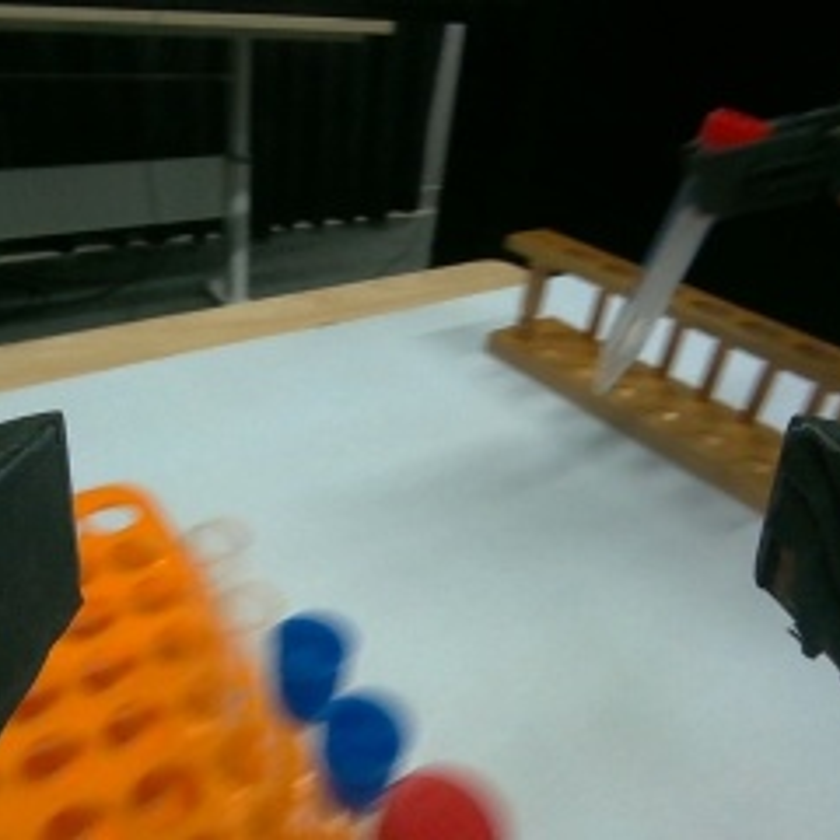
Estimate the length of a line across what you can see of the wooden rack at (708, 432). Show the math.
True size ≈ 8.9 cm
Opposite edges: (661, 450), (723, 301)
Size in the image = √((723 − 661)² + (450 − 301)²) = 161 px
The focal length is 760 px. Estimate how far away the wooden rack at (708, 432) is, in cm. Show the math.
Distance = focal length × true size ÷ size in the image = 760 × 8.9 ÷ 161 = 42.0 cm
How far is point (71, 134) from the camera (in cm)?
185.9
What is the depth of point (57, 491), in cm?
8.8
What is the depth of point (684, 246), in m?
0.290
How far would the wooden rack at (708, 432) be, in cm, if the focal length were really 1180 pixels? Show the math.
Distance = focal length × true size ÷ size in the image = 1180 × 8.9 ÷ 161 = 65.2 cm
